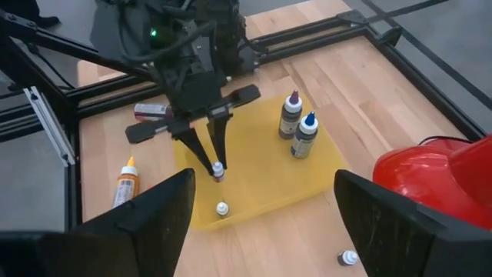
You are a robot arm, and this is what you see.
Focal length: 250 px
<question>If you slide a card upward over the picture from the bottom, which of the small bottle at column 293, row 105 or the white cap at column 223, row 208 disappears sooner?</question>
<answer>The white cap.</answer>
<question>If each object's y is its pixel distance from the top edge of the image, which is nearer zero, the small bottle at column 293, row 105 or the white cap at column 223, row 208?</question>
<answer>The small bottle.</answer>
